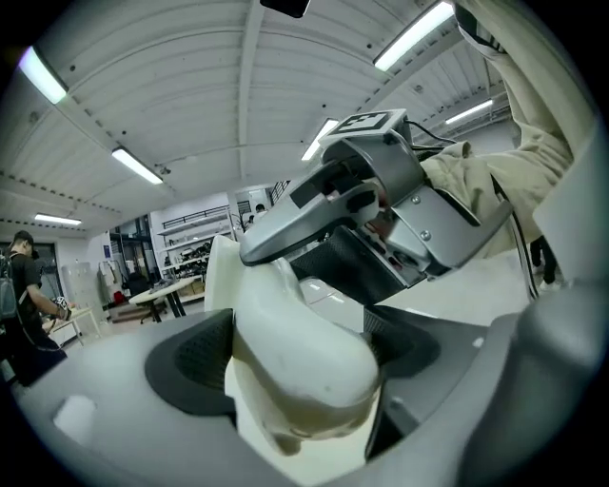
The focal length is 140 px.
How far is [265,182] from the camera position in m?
3.752

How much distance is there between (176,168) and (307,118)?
2.690 meters

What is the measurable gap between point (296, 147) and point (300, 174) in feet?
3.770

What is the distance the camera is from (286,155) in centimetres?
313.1

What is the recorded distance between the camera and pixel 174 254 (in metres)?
2.876

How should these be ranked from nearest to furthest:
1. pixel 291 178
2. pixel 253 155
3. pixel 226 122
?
pixel 226 122
pixel 253 155
pixel 291 178

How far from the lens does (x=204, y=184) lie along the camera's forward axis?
3.205m

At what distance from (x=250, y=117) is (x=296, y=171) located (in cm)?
237.1

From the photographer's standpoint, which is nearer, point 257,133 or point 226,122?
point 226,122

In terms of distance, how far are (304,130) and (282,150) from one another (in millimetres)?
711

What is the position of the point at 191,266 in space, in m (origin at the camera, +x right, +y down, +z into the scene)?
(-2.478, 0.557, 2.751)

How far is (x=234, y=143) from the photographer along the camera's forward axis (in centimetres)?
217.6

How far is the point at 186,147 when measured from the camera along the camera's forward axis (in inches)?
69.22

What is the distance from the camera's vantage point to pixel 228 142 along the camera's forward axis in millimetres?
2091

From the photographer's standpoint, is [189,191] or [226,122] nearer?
[226,122]

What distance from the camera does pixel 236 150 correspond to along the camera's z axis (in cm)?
240.8

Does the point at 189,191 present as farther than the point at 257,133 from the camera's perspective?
Yes

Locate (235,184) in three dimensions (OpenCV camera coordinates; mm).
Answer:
(-1798, -1572, 3535)

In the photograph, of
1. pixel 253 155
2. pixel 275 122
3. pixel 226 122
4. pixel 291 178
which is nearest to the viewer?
pixel 226 122

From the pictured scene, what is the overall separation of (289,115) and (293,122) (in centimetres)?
19.7

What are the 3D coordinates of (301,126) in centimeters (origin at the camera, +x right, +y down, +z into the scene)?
(-1.8, -211.1, 222.2)

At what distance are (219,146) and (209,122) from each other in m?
0.658

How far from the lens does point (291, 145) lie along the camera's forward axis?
8.944ft
